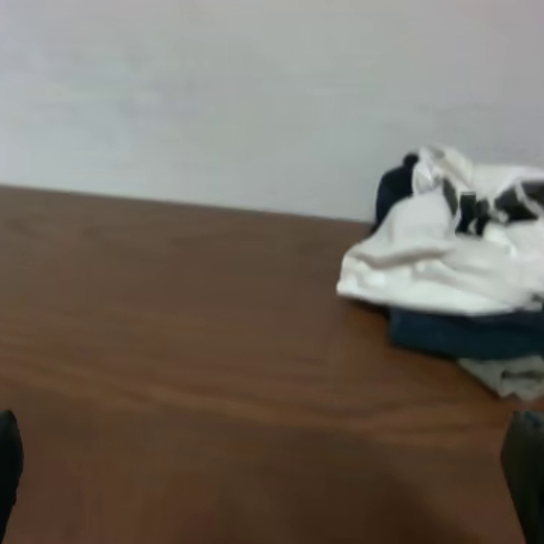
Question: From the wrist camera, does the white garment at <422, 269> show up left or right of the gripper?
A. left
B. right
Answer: B.

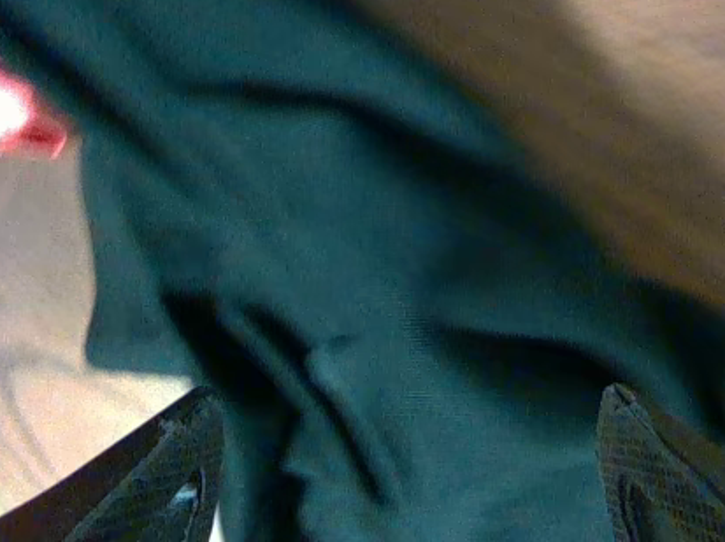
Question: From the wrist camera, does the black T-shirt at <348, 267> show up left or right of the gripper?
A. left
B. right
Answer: A.

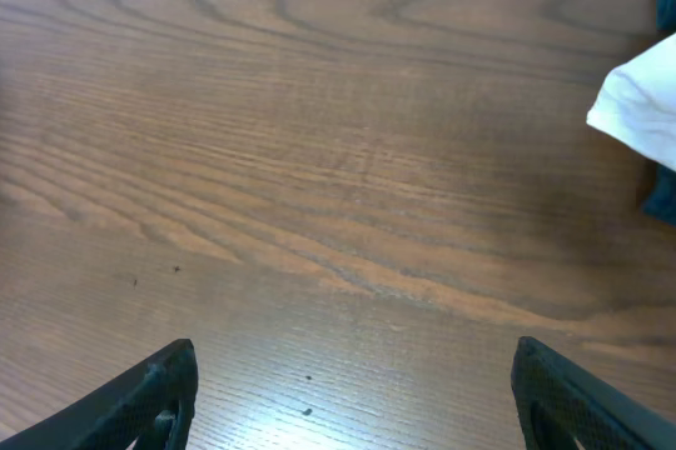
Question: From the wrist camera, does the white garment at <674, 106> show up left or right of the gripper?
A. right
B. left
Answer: A.

